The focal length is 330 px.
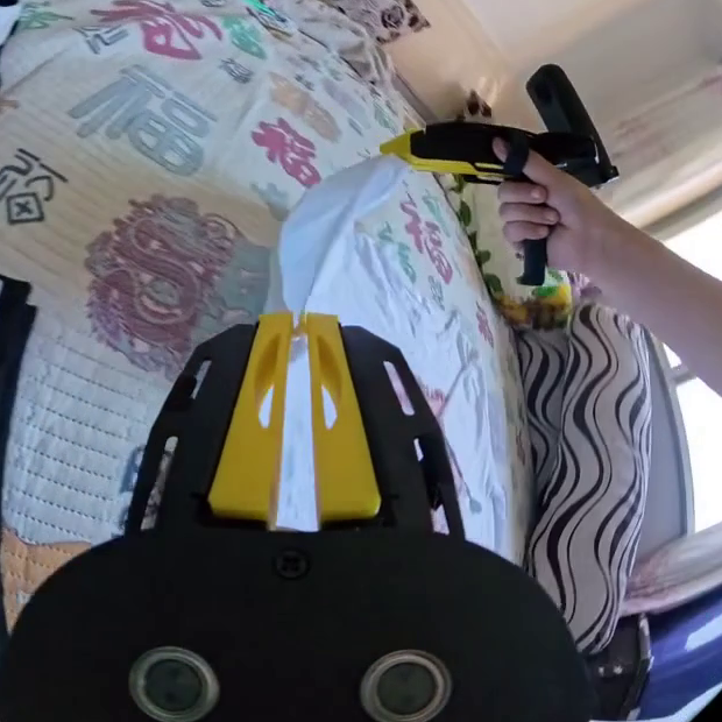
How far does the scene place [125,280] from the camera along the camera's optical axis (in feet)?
0.712

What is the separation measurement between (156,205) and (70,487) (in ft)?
0.863

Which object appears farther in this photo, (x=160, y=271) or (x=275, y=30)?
(x=275, y=30)

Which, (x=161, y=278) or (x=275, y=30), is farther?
(x=275, y=30)

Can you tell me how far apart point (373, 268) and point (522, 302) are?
2.826ft

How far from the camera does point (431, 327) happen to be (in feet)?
2.088

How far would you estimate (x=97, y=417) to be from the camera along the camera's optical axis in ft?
0.604

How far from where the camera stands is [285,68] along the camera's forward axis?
566mm

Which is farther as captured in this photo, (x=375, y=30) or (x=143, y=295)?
(x=375, y=30)

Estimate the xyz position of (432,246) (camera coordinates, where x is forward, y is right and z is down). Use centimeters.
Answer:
(81.0, 19.2, -28.8)

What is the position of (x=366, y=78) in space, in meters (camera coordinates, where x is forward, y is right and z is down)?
(1.040, 0.075, -1.153)

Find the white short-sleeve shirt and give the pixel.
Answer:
(342, 226)

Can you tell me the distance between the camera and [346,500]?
0.224 ft

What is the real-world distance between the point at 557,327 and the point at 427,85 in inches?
62.76

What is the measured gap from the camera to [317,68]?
72.0 centimetres

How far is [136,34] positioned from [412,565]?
607 mm

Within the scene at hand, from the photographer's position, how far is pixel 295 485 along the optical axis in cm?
30.6

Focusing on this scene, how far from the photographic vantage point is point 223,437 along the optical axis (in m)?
0.074
